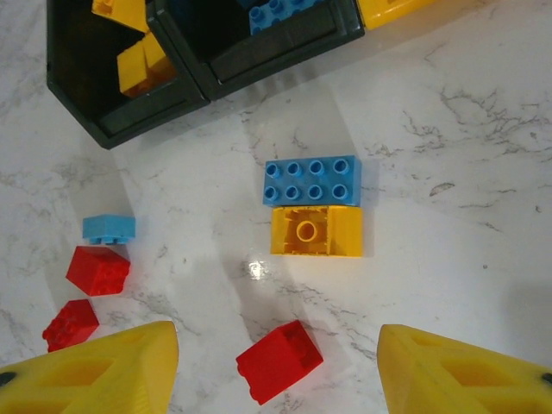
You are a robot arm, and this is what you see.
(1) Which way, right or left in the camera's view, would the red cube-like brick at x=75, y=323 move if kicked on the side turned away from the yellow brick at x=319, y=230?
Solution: right
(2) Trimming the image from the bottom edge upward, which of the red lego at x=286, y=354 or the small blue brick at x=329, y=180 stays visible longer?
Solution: the small blue brick
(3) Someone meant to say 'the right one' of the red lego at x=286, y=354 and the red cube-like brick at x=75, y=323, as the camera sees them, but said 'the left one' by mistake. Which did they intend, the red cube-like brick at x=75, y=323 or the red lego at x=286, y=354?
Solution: the red lego
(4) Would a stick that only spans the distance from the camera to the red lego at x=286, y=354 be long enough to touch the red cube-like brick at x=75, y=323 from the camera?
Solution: no
